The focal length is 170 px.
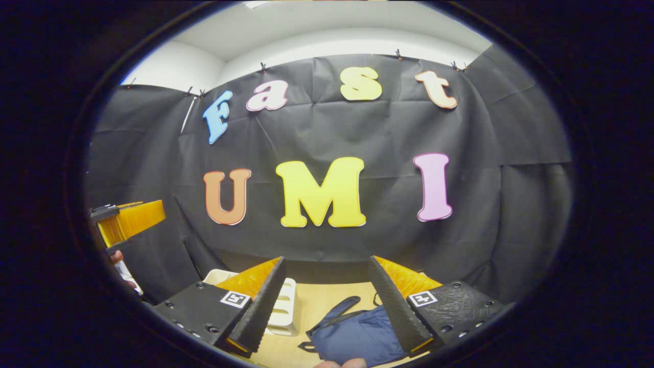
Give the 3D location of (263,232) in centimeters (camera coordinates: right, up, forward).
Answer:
(-26.0, -16.0, 68.8)

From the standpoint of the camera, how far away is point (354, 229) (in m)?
0.628

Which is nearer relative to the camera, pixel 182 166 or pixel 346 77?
pixel 346 77

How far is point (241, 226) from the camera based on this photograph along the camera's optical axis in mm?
702

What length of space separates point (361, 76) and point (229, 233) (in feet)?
3.469

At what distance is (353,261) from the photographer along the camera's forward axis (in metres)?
0.629

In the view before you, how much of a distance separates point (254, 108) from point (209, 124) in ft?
1.027

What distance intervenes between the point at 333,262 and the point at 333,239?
0.365ft

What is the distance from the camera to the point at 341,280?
0.659m

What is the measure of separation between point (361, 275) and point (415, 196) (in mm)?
433

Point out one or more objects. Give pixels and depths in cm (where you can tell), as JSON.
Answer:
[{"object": "wooden table", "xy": [312, 299], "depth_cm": 60.3}, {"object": "bookshelf", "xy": [284, 306]}, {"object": "schoolbag", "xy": [357, 335]}]

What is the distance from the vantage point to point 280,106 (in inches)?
25.85

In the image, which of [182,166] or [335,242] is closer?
[335,242]

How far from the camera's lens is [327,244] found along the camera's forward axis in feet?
2.121

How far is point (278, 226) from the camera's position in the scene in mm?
681

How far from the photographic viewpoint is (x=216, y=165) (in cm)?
71.6

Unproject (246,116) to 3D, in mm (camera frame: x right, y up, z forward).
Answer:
(-385, 472, 687)
